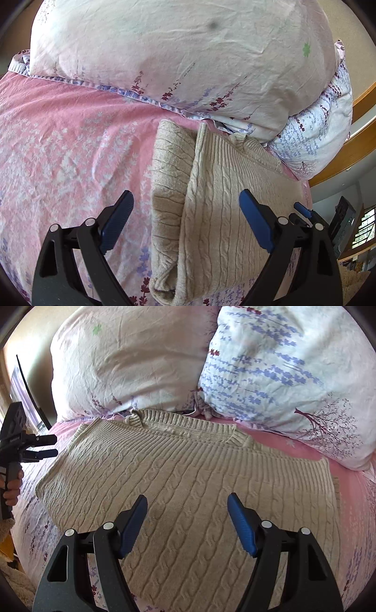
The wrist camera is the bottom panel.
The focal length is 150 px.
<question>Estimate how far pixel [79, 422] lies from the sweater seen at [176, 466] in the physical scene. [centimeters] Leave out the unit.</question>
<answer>37.6</answer>
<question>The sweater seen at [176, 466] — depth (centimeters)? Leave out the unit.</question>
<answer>16.4</answer>
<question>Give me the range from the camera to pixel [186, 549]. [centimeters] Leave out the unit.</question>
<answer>10.6</answer>
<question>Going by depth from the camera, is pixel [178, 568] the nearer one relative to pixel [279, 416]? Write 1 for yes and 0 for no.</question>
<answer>1</answer>
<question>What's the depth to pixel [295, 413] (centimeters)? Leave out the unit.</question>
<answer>14.7</answer>
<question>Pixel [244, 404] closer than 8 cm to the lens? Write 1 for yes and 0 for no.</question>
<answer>0</answer>
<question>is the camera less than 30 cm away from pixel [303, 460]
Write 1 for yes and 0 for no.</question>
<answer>1</answer>
